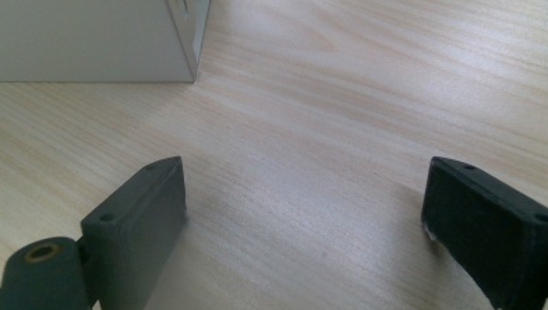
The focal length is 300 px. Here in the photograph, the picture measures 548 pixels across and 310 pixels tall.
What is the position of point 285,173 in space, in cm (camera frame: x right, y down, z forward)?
(0.4, 0.7, 11.5)

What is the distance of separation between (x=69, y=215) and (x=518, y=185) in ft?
0.54

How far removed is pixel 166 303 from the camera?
95 mm

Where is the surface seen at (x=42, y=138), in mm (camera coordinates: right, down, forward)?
(-95, -7, 125)

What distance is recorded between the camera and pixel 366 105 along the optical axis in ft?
0.42

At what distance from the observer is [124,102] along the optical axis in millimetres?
133

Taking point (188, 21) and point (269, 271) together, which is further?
point (188, 21)

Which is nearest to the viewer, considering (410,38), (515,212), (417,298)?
(515,212)

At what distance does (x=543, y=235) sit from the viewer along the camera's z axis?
0.06 meters

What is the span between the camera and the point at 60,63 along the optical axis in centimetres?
12.7

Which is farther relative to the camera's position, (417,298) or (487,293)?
(417,298)

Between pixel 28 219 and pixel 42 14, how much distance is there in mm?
72

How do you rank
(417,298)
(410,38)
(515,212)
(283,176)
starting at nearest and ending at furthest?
1. (515,212)
2. (417,298)
3. (283,176)
4. (410,38)

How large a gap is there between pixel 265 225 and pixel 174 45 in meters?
0.08

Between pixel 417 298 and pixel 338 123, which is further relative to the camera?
pixel 338 123

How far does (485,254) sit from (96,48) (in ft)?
0.47

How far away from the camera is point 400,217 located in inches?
4.18

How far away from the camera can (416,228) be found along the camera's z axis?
104mm

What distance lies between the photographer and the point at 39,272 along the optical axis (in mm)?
53

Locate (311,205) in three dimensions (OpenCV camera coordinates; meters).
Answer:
(0.014, 0.018, 0.109)

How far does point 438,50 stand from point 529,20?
0.06 meters

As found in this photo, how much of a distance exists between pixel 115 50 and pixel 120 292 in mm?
95

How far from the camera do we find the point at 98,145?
123 millimetres
